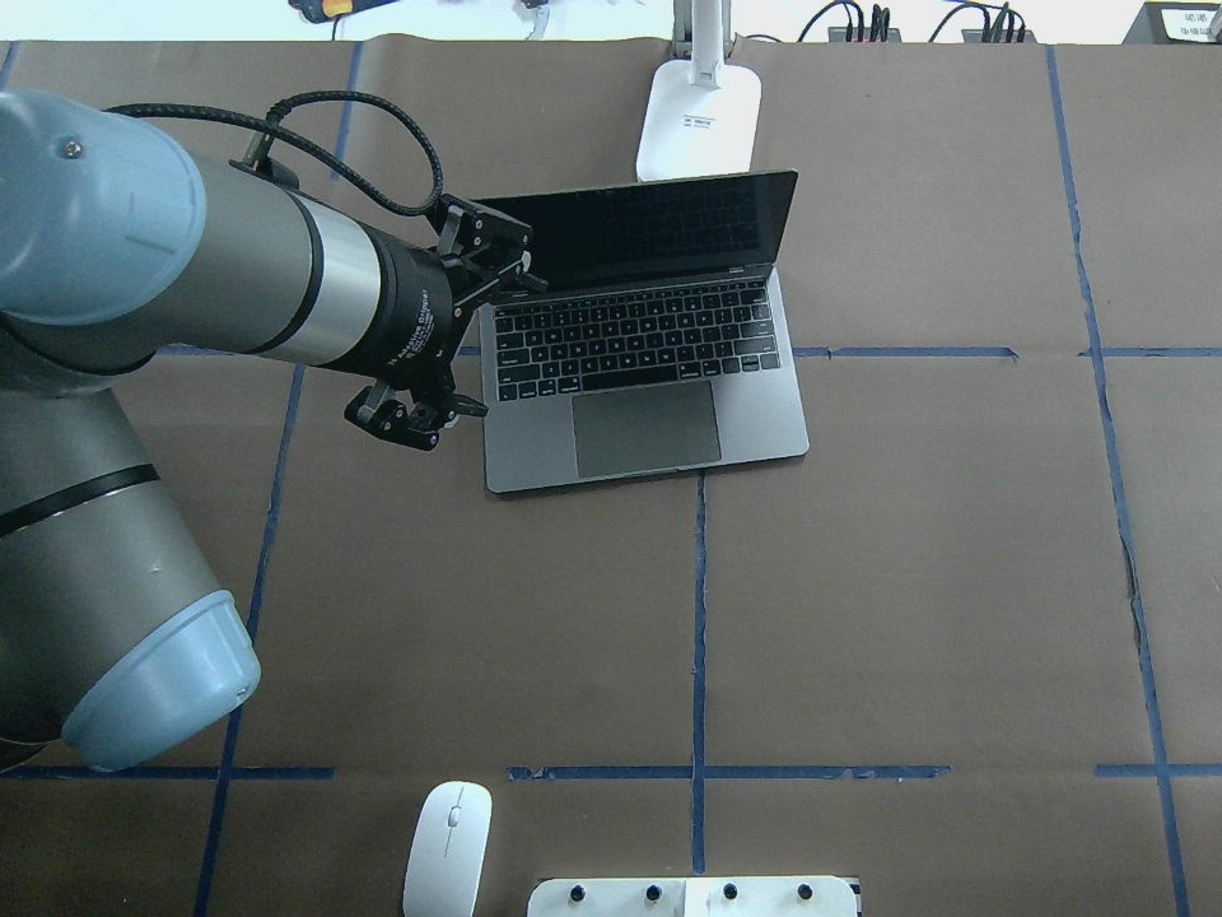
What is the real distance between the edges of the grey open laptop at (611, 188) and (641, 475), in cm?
30.4
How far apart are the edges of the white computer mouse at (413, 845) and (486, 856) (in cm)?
5.8
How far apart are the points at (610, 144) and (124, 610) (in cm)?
76.0
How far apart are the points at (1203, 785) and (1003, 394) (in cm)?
38.9
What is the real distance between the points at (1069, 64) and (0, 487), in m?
1.076
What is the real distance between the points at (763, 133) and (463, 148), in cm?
33.1
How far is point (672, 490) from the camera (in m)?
0.848
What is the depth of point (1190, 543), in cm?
82.9
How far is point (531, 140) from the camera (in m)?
0.986
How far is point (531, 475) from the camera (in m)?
0.844
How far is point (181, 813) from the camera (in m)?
0.738
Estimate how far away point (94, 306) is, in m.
0.308
